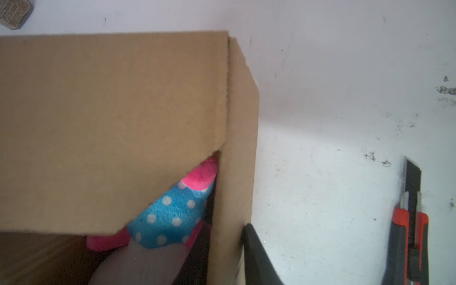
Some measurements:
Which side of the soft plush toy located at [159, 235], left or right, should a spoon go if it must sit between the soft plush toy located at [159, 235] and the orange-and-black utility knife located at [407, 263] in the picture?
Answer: right
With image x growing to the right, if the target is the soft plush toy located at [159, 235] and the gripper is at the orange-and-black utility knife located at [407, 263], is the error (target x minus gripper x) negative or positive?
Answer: negative
